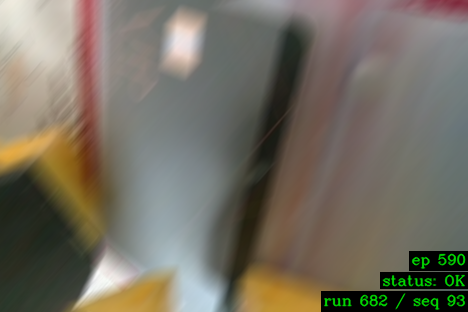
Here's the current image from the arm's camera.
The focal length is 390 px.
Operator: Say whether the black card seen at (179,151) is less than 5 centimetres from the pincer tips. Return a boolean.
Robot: true
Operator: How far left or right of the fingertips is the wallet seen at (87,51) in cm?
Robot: left by 3.5 centimetres
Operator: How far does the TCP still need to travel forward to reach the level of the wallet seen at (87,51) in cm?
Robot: around 4.7 centimetres
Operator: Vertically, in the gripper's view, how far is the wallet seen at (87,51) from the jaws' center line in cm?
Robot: up by 4.7 centimetres
